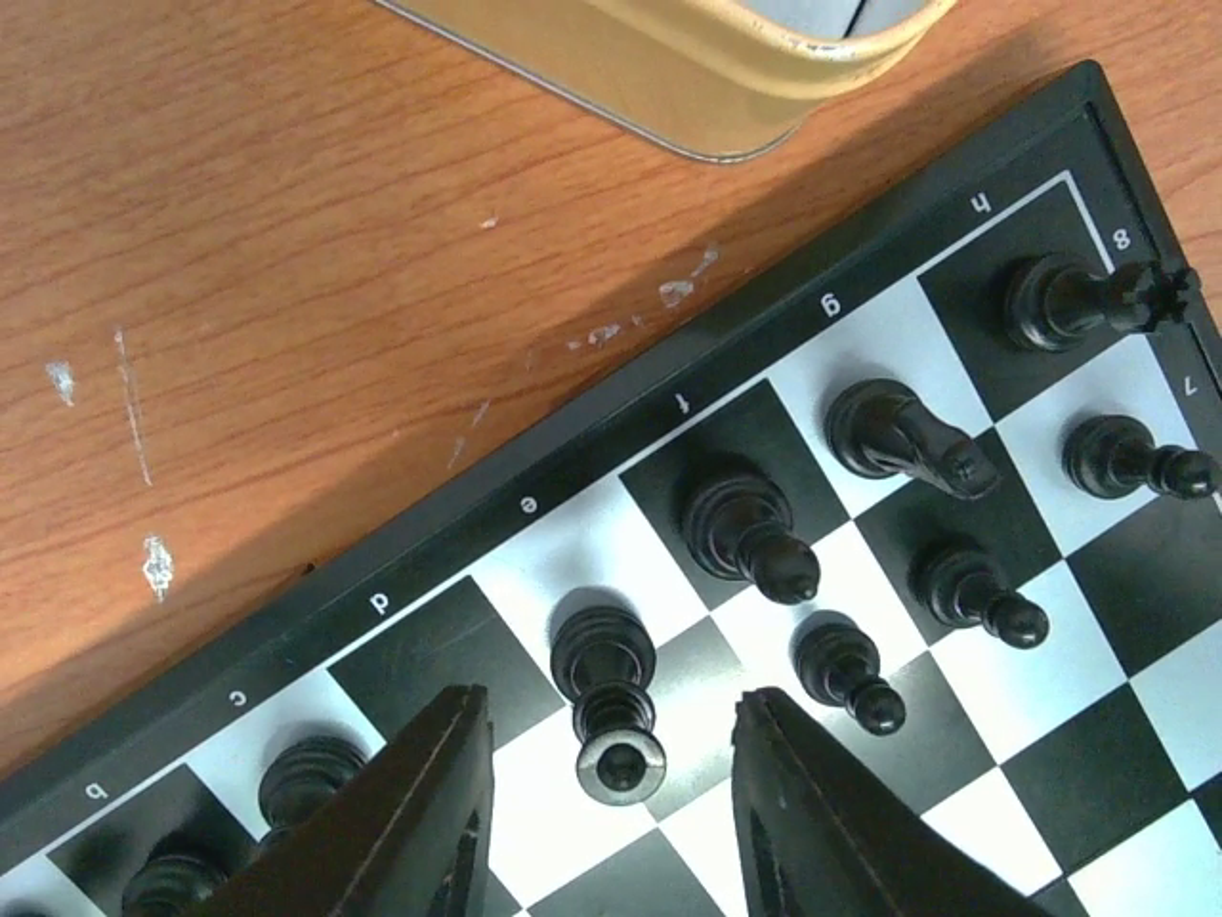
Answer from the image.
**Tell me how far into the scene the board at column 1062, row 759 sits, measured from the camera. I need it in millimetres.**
152 mm

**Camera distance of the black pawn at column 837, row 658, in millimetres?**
135 mm

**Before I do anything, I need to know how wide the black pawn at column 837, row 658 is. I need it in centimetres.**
1.3 cm

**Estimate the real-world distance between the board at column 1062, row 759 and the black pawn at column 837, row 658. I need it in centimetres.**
6.0 cm

